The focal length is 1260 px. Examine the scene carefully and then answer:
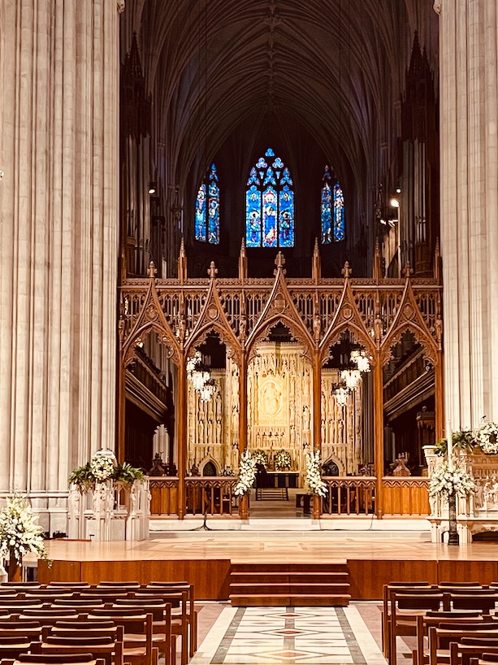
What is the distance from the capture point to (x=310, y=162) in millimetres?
56346

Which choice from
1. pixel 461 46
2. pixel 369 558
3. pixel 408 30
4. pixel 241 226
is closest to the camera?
pixel 369 558

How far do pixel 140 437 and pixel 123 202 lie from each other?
780 centimetres

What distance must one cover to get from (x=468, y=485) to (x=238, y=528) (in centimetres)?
675

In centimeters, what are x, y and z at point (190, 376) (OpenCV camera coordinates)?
(-157, 120, 3389)

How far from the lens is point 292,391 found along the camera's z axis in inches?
1553

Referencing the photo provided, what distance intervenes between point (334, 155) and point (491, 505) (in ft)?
118

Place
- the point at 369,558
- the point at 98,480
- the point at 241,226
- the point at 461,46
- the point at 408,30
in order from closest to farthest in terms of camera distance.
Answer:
the point at 369,558 → the point at 98,480 → the point at 461,46 → the point at 408,30 → the point at 241,226

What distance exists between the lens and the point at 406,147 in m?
35.7

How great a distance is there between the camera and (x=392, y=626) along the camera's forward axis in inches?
425

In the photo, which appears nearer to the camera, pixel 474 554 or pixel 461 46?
pixel 474 554

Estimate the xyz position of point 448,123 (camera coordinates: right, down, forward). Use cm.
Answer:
(416, -435, 2626)

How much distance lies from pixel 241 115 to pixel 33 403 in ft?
111

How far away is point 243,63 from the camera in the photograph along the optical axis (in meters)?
50.7

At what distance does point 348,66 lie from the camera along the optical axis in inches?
1869

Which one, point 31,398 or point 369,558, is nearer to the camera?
point 369,558

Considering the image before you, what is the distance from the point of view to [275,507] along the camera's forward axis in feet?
114

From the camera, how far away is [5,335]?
76.4 ft

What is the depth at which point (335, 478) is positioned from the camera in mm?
26868

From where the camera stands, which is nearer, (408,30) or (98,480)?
(98,480)

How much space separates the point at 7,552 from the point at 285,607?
368cm

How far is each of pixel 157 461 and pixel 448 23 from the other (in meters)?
14.2

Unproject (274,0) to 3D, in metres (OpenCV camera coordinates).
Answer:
(0.96, -12.11, 46.15)
